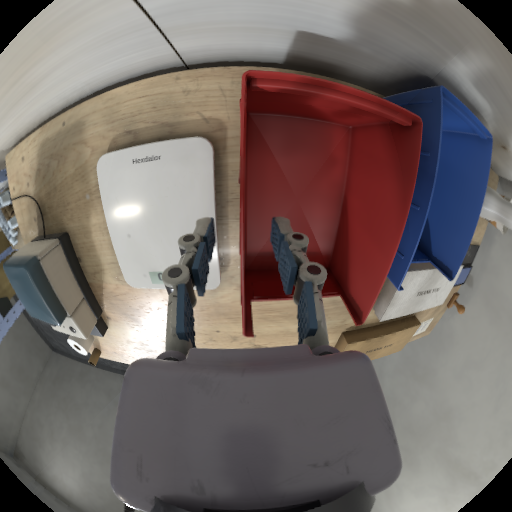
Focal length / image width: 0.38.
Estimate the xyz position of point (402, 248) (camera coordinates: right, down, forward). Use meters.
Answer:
(0.166, -0.008, 0.179)

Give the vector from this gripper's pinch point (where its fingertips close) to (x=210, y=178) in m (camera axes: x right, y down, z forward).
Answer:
(-0.045, -0.081, 0.076)

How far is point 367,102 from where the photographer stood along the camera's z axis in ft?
0.32

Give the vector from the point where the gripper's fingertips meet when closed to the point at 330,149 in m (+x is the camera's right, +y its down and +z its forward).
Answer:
(0.106, -0.128, 0.077)

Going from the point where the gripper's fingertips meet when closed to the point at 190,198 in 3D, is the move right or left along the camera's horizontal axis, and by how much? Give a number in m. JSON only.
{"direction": "left", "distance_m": 0.071}

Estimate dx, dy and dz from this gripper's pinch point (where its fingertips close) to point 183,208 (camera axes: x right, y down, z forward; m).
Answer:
(-0.082, -0.049, 0.091)

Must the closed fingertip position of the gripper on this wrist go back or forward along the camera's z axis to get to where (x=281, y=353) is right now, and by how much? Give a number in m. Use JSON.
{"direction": "back", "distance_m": 0.086}

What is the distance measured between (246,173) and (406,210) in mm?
183

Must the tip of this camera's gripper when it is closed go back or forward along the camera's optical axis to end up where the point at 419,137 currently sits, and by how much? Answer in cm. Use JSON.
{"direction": "back", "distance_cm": 3.7}

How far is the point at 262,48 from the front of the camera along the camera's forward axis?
0.13 metres

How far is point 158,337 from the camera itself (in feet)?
1.27

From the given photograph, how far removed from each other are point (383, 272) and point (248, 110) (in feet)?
0.76

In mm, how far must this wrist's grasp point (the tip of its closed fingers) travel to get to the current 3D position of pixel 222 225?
135

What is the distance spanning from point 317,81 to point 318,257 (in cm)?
24.8

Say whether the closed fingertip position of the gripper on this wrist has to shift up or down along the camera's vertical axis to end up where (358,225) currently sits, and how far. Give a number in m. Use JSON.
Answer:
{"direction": "up", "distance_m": 0.028}

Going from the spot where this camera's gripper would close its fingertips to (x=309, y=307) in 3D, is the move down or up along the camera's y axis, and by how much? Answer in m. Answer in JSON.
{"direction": "down", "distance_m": 0.032}

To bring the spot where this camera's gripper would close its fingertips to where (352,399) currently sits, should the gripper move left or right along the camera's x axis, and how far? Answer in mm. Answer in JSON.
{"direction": "right", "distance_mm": 34}

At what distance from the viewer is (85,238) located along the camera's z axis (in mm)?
252

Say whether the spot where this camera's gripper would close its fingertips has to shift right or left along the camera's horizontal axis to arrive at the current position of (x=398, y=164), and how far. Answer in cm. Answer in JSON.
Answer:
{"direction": "right", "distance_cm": 14.4}

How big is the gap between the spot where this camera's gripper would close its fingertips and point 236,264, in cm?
16.3
